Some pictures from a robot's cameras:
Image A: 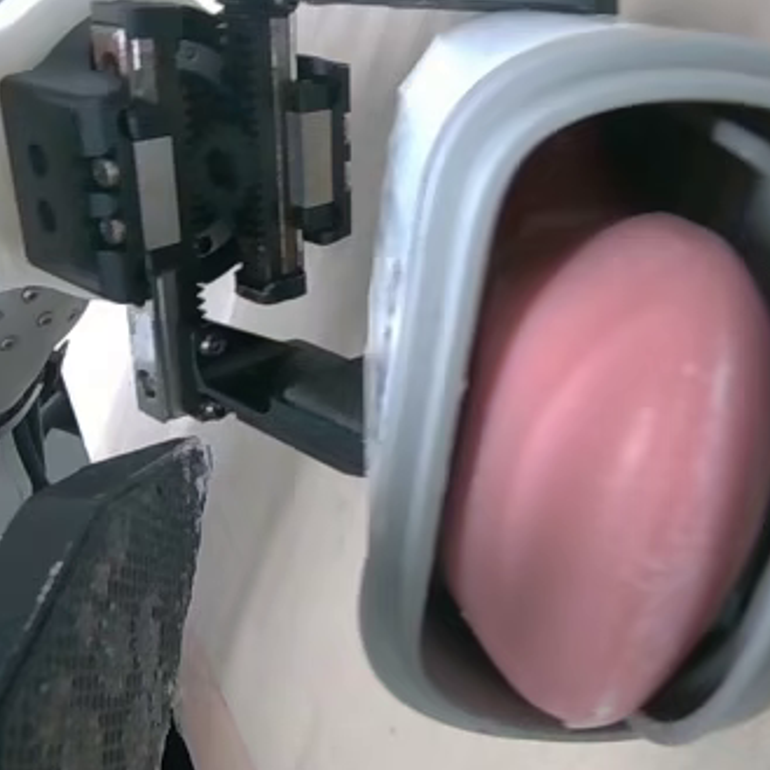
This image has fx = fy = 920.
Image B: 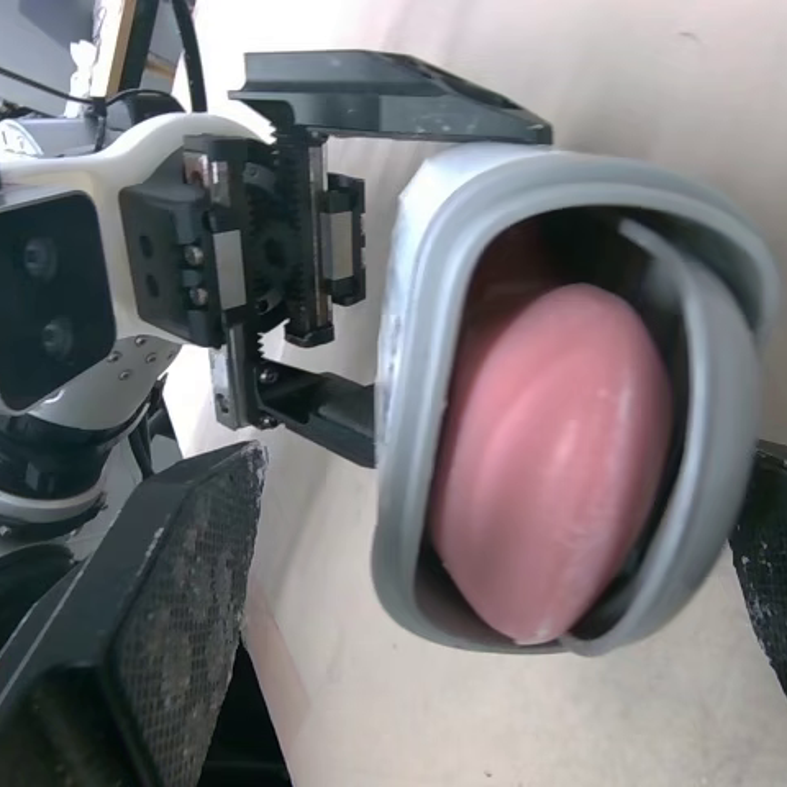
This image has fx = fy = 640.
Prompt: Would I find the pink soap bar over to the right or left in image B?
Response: Right

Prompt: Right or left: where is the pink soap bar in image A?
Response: Right

